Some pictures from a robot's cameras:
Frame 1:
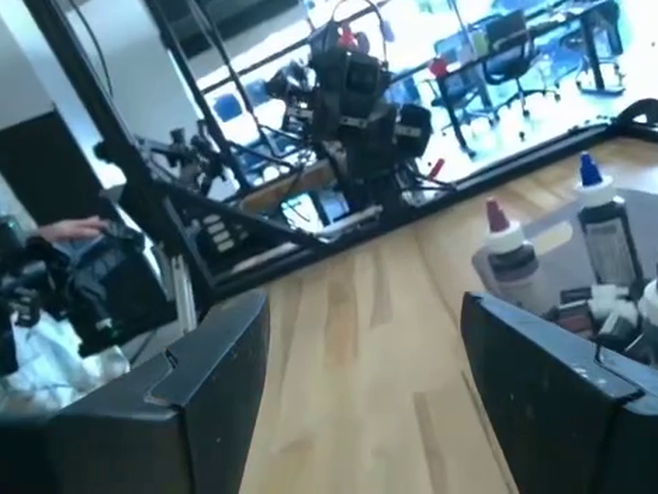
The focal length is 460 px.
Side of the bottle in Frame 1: right.
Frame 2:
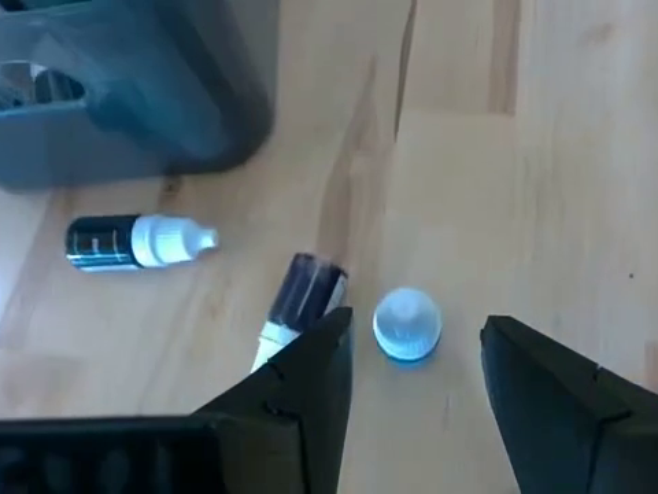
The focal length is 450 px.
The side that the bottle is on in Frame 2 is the left.
